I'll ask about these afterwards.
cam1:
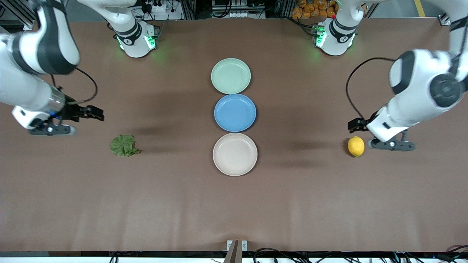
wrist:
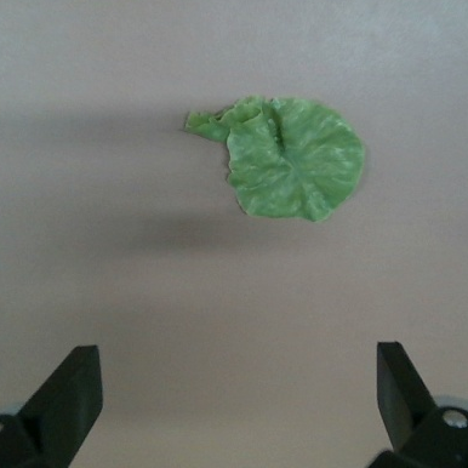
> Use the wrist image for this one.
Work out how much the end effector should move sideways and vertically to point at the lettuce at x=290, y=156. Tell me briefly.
3.0 cm to the right and 5.0 cm up, roughly.
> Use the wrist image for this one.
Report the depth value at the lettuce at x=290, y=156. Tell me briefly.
Somewhere near 40.9 cm.
